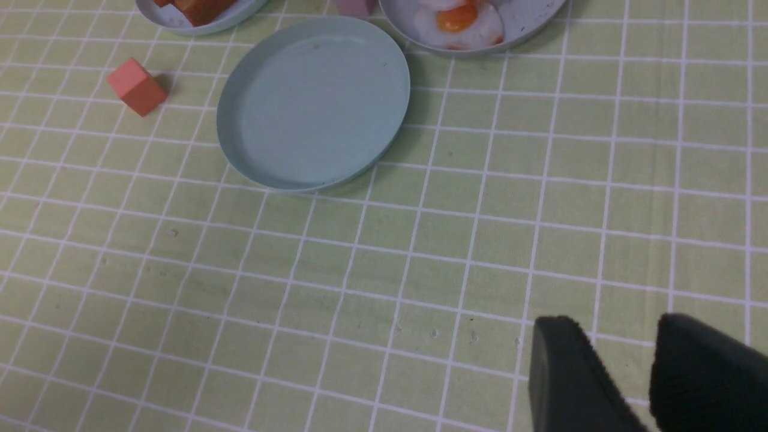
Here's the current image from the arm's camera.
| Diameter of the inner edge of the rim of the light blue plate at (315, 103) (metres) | 0.173 |
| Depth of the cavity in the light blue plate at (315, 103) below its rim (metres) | 0.015 |
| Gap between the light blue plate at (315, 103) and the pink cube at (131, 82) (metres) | 0.074 |
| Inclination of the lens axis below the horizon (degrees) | 63 |
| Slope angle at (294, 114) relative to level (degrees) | 0 |
